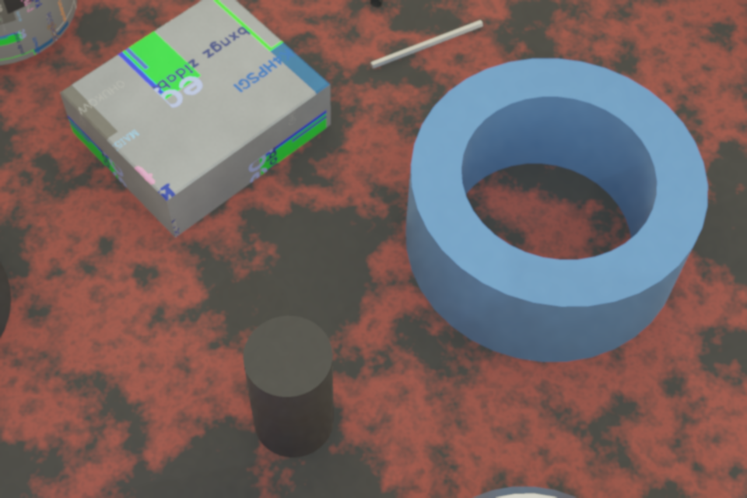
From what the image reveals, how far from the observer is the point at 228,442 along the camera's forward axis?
0.468 m

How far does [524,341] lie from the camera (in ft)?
1.556

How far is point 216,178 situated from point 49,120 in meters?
0.092

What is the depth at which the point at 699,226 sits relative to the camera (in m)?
0.464

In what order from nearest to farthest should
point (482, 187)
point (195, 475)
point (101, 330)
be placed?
1. point (195, 475)
2. point (101, 330)
3. point (482, 187)

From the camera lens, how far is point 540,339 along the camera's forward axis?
1.545 ft

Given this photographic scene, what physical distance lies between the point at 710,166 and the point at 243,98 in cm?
20.5

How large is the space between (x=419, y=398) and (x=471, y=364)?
0.026m

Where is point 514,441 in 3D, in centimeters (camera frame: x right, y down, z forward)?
(5.4, 7.4, 47.0)

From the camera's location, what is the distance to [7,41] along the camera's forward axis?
0.537 m

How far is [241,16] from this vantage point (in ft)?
1.752

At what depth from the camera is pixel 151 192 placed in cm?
49.7

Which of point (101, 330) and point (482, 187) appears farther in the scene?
point (482, 187)

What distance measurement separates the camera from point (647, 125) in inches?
19.19

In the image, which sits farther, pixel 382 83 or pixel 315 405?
pixel 382 83

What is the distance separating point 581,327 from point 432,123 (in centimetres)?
10.0

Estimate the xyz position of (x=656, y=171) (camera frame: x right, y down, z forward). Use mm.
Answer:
(110, -30, 476)
